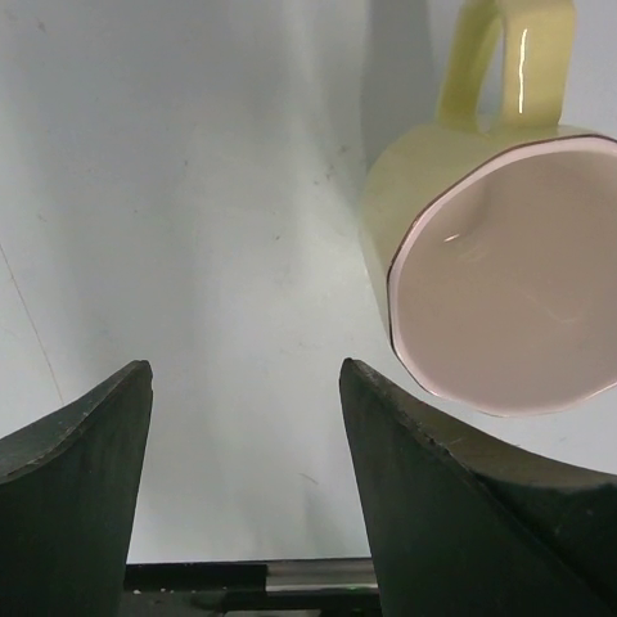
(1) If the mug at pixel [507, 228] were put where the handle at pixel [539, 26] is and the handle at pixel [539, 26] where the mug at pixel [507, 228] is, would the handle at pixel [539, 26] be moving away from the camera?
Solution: yes
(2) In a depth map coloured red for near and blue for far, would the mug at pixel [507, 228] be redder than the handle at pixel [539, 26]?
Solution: no
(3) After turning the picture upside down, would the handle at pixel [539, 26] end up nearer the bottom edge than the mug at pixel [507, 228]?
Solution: yes
